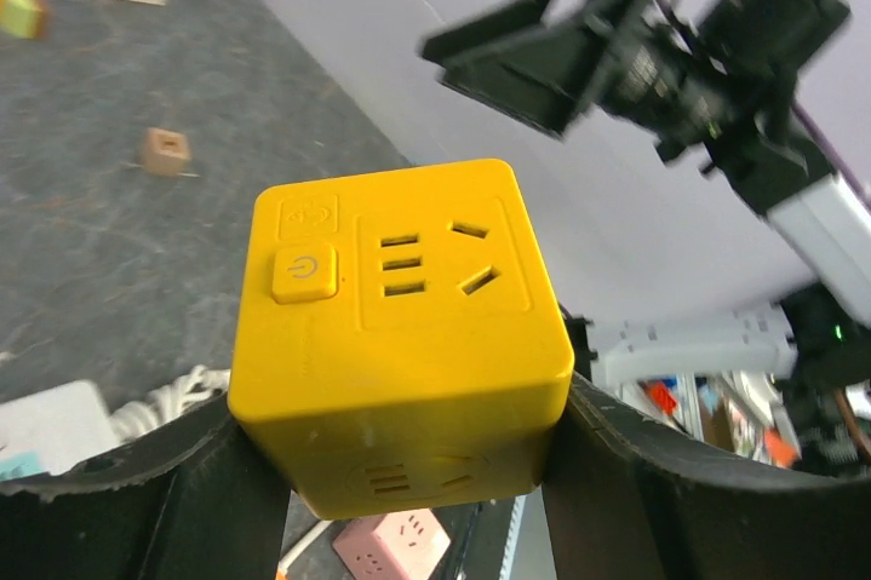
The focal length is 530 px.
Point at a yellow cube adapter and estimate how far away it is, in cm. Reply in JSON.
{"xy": [401, 362], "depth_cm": 8.8}
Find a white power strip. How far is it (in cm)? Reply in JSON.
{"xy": [34, 435], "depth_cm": 29.9}
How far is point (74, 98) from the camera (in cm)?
45.9
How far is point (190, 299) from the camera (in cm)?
44.5
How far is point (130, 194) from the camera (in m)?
0.452
